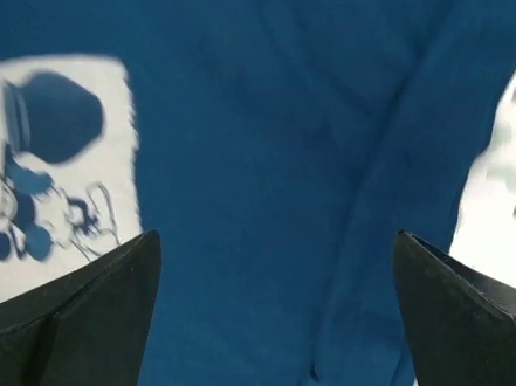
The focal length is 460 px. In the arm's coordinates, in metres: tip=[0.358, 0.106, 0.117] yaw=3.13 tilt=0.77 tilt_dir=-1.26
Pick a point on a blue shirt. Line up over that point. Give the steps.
Blue shirt: pixel (263, 82)
Where the gripper would land: (333, 193)
Error right in the image ≈ -0.037 m
Error up in the image ≈ 0.058 m
Image right, in the arm's axes = (cos(yaw), sin(yaw)) = (cos(3.13), sin(3.13)) = (-1.000, 0.012)
Image up, in the arm's axes = (-sin(yaw), cos(yaw)) = (-0.012, -1.000)
Move = error right · image right + error up · image up = -0.037 · (-1.000, 0.012) + 0.058 · (-0.012, -1.000) = (0.036, -0.058) m
Goal = tip + move = (0.358, 0.106) + (0.036, -0.058) = (0.394, 0.048) m
Distance to move = √(0.036² + (-0.058)²) = 0.068 m
Lined up before the move (within 0.02 m)? 0.068 ≥ 0.02, so no
